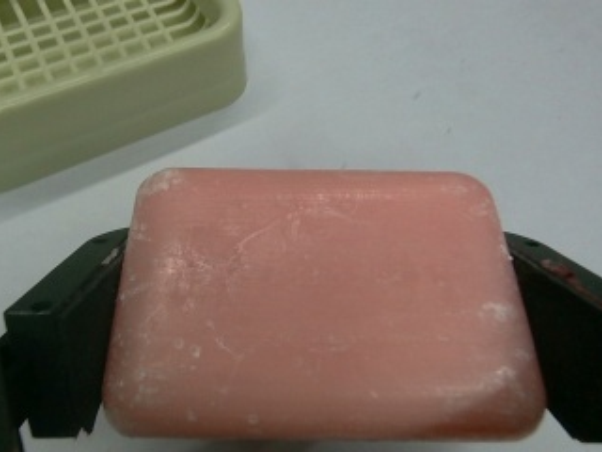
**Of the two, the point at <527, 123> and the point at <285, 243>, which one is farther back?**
The farther one is the point at <527, 123>.

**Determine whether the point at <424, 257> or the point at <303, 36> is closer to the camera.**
The point at <424, 257> is closest.

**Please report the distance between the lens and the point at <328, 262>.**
I'd say 2.9 inches.

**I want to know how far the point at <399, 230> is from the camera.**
Looks like 3.1 inches.

